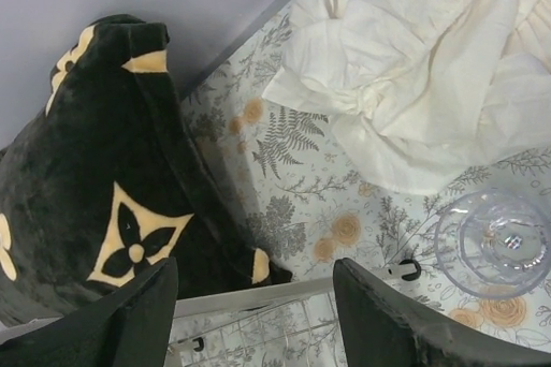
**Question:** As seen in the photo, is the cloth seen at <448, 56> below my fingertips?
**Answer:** no

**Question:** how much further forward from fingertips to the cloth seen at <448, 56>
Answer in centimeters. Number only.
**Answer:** 25.5

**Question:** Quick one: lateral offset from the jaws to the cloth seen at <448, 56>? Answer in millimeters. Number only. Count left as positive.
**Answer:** -167

